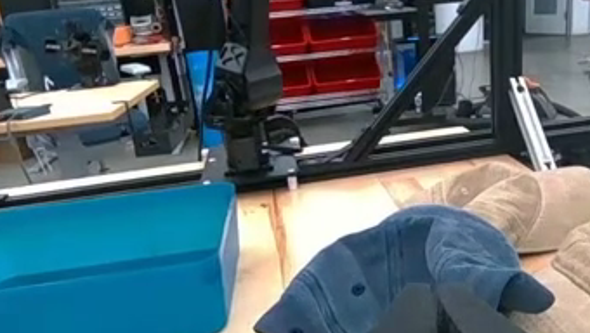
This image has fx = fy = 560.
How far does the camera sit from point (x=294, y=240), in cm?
60.6 centimeters or so.

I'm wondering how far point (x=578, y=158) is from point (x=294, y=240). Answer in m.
Approximately 0.475 meters.

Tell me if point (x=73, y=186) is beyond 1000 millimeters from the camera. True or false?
false

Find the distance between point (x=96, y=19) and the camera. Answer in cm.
It's about 293.6 centimeters away.

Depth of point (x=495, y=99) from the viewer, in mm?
Estimated at 776 millimeters.

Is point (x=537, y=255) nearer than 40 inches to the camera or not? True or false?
true

